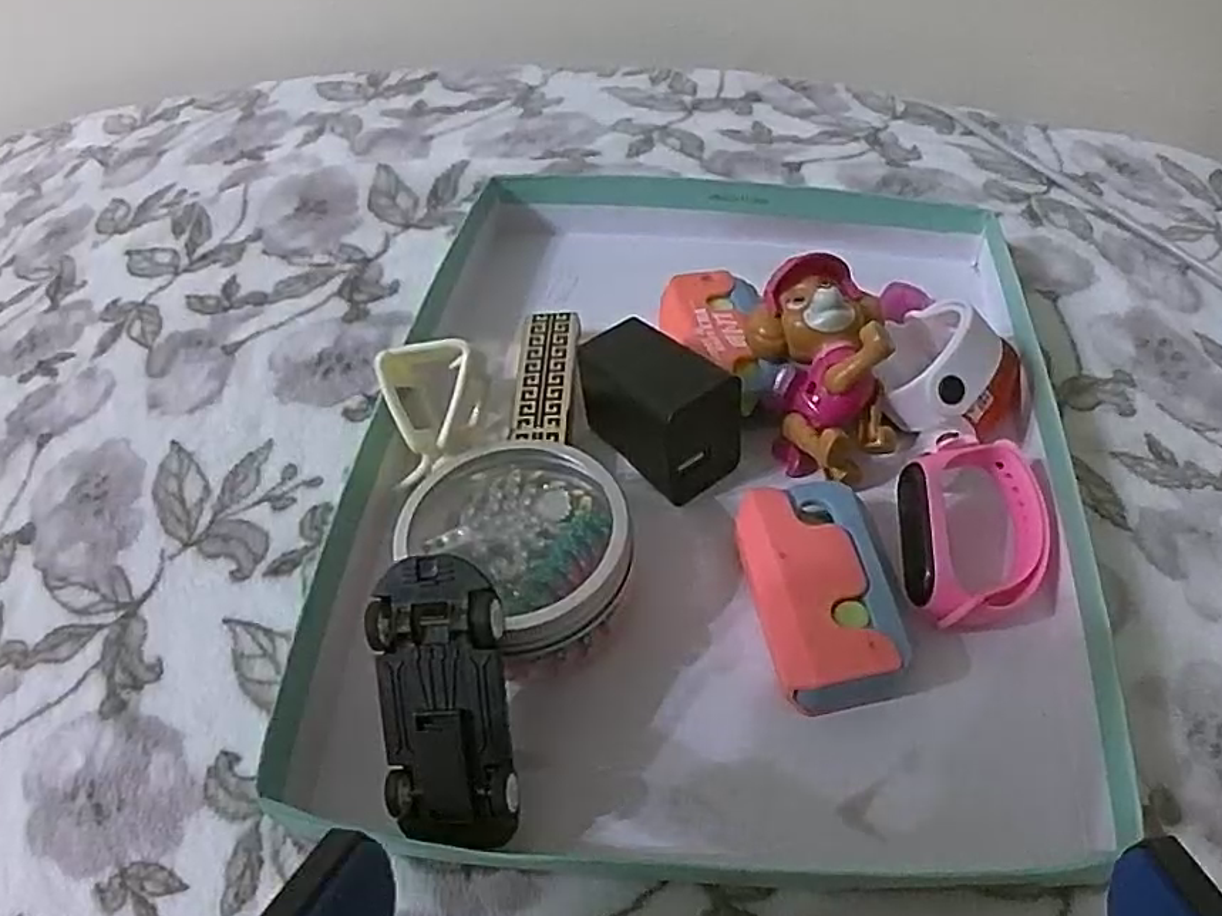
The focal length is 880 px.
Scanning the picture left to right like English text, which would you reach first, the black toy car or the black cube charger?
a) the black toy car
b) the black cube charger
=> a) the black toy car
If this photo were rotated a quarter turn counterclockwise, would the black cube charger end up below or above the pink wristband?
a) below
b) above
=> a) below
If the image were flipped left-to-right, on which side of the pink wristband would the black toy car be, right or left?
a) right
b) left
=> a) right
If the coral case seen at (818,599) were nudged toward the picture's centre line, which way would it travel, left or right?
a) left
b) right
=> a) left
